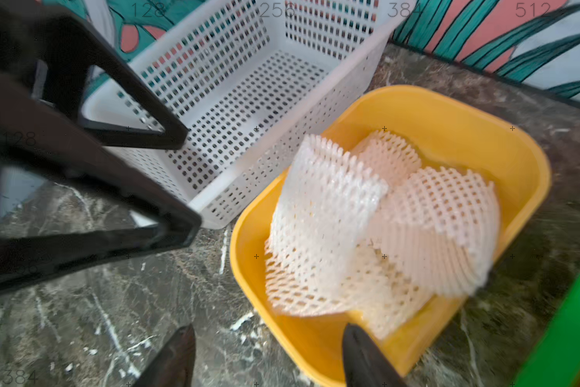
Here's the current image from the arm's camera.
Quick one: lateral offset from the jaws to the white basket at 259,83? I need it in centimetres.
left 1.5
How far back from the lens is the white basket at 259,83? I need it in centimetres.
41.9
